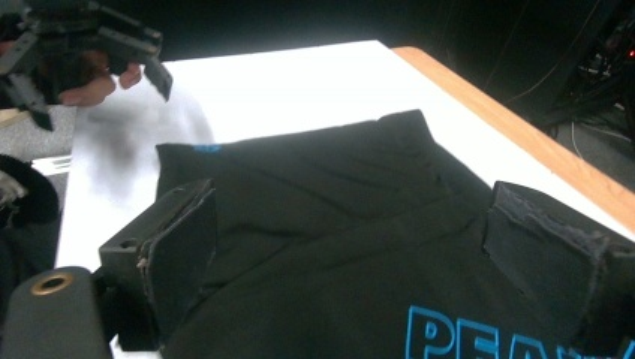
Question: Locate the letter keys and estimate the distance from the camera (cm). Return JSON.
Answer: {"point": null, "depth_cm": null}

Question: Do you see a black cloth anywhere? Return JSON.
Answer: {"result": true}

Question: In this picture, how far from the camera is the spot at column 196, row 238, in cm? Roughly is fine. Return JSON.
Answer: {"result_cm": 8}

